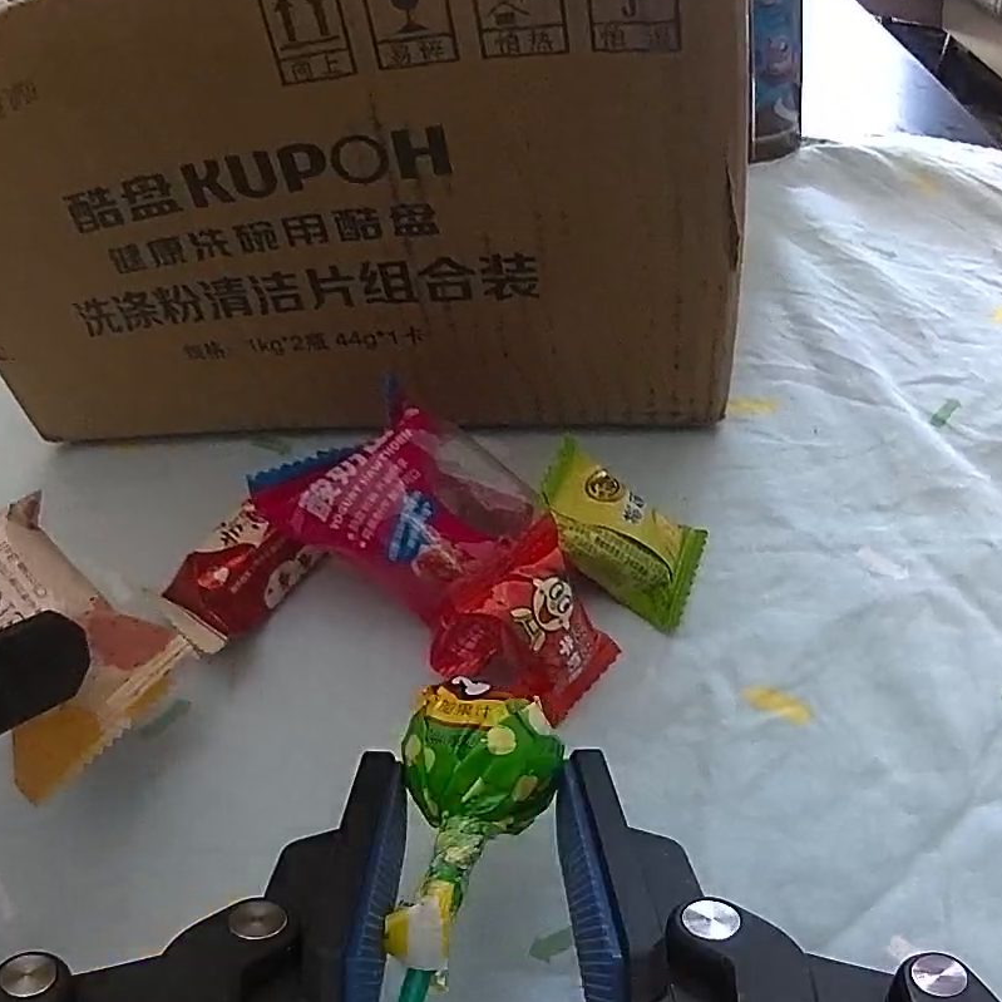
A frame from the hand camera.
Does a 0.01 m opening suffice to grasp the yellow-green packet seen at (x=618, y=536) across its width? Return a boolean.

False

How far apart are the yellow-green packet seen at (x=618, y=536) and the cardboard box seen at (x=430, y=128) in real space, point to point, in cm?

9.7 cm.

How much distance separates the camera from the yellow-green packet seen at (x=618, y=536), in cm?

16.8 cm.

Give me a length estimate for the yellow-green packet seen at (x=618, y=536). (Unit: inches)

1.7 in.

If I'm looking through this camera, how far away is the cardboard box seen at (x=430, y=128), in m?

0.141 m.

